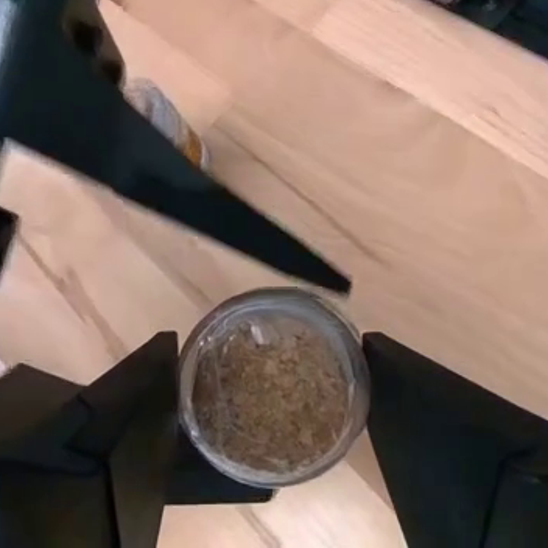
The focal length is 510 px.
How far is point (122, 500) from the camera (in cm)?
6.1
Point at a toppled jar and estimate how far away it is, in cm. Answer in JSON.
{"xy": [273, 385], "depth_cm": 9.4}
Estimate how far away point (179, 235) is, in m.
0.25
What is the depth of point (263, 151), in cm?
25.0
